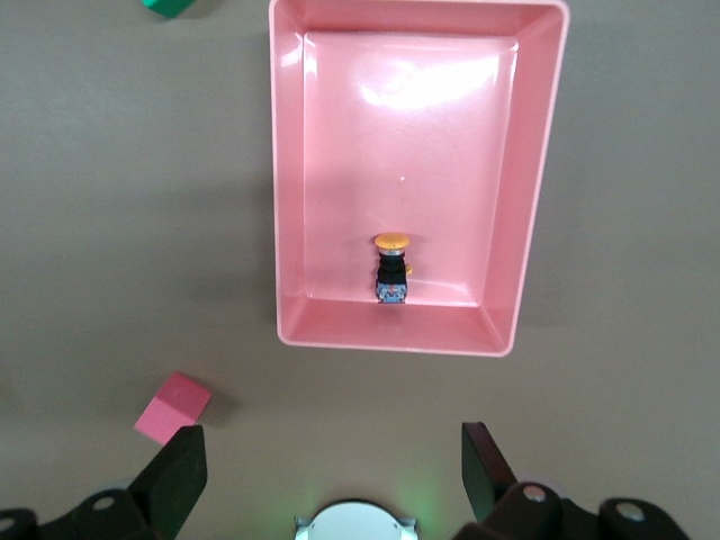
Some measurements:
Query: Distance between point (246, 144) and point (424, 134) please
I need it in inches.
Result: 7.7 inches
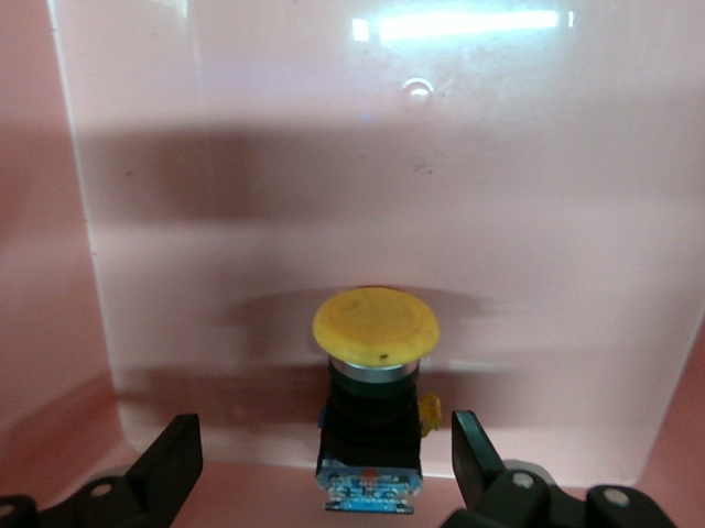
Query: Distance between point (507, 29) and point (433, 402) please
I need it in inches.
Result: 4.8 inches
